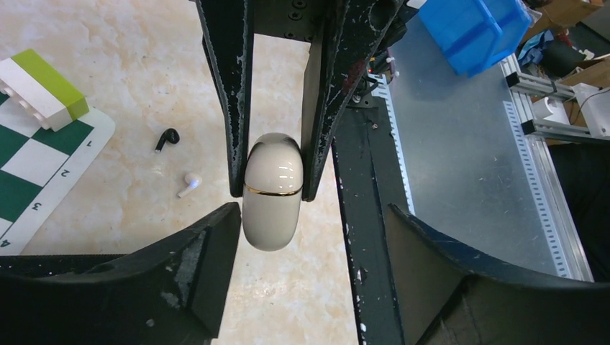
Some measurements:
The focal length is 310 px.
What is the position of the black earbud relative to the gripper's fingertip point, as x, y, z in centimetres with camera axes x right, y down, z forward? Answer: [-15.8, -6.1, 20.3]
